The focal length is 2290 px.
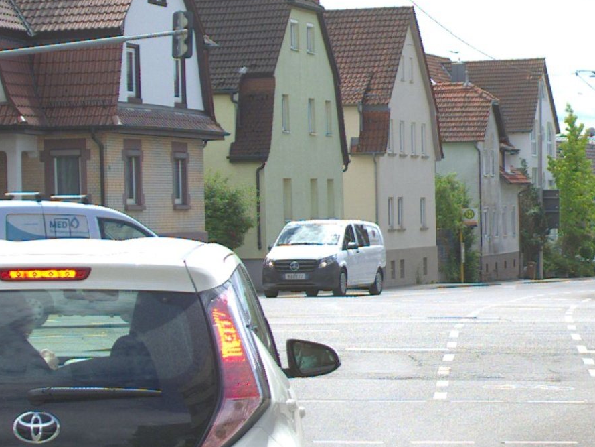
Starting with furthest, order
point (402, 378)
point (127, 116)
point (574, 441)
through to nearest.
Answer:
1. point (127, 116)
2. point (402, 378)
3. point (574, 441)

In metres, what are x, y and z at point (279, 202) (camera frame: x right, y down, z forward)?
(-0.61, -0.72, 76.94)

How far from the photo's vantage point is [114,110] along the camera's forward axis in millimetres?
63954

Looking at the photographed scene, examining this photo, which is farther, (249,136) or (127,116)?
(249,136)

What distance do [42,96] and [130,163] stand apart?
10.0 ft

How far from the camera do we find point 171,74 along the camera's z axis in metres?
67.1

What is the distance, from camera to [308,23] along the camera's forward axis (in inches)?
3140

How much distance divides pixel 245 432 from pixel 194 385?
207 millimetres

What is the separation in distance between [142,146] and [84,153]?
168 centimetres

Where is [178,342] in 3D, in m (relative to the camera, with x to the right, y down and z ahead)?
(-0.36, 0.36, 6.93)

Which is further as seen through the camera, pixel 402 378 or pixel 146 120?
pixel 146 120

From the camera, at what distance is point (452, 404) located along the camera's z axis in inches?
792

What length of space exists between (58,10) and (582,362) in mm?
41384

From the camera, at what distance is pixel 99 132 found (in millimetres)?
64206

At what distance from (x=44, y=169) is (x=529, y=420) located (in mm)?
47302

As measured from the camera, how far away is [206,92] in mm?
70138

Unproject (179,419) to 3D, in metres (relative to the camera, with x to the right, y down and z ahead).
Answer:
(-0.36, 0.58, 6.87)

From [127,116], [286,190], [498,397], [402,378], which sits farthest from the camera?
[286,190]

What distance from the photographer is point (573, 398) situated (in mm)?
20869

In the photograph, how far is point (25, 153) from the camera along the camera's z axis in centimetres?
6512

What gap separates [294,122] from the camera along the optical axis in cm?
7808

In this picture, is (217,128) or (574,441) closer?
(574,441)

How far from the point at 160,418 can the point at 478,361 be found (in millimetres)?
19726
